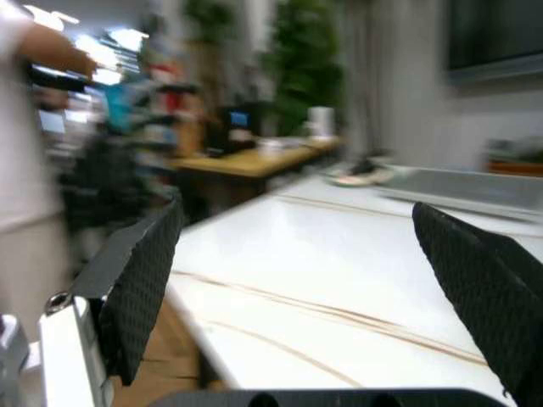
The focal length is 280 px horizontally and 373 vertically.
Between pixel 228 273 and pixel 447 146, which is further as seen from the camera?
pixel 447 146

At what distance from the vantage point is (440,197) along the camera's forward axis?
608mm

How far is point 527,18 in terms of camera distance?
1686 millimetres

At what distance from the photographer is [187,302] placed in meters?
0.472

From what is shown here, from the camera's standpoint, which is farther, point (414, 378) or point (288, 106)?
point (288, 106)

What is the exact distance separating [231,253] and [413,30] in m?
2.463

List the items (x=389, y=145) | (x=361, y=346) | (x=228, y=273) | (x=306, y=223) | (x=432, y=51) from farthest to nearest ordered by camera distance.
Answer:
(x=389, y=145), (x=432, y=51), (x=306, y=223), (x=228, y=273), (x=361, y=346)

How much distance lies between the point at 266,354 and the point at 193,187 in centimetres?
196.4

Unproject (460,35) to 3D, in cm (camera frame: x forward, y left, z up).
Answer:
(196.1, -137.2, 92.4)

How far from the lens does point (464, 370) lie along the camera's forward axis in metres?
0.280

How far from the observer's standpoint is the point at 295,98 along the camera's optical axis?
2.832 meters

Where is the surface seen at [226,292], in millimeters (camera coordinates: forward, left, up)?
(478, 74, -112)

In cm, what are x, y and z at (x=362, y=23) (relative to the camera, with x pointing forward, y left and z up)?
(229.0, -77.9, 115.0)

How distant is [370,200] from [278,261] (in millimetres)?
322

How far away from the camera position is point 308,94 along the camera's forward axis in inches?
106.83

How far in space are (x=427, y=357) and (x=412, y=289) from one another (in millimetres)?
109

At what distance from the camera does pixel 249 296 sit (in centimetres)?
45.7

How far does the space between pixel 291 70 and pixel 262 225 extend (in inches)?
94.03

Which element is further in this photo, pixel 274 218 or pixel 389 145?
pixel 389 145

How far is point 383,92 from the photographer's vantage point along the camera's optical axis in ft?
8.660

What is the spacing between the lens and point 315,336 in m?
0.358

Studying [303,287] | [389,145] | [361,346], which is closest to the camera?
[361,346]

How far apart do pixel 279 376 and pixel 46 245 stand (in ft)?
2.960
